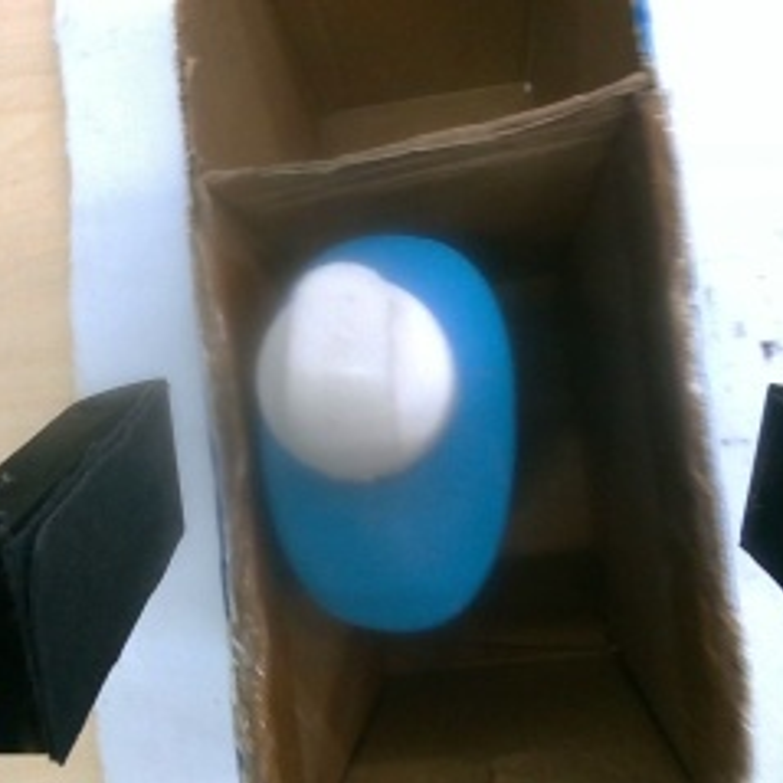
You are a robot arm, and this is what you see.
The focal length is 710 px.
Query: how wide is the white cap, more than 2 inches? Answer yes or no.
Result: No
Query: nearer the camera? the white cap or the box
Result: The white cap
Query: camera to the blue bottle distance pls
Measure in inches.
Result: 5 inches
